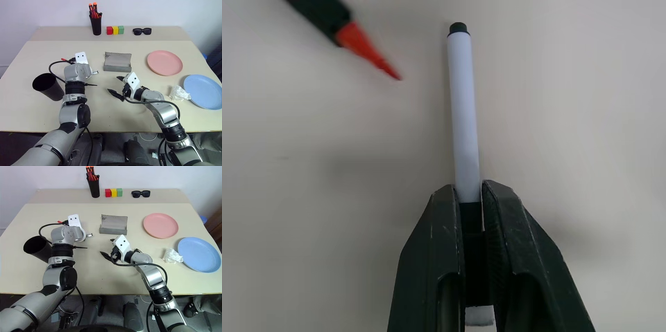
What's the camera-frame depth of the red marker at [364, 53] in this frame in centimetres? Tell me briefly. 10.1 cm.
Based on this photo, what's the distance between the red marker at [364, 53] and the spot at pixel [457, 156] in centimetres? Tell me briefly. I'd say 5.2 cm.
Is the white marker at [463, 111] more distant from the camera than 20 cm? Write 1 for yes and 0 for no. 0
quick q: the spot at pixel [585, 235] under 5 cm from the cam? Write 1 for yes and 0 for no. 0
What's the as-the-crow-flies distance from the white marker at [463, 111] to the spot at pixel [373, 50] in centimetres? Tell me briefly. About 4.1 cm.
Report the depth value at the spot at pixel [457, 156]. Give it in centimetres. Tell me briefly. The depth is 9.4 cm.
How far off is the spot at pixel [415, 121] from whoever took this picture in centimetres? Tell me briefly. It's roughly 11.1 cm from the lens.
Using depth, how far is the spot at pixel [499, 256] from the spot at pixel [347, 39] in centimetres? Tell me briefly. ~9.3 cm
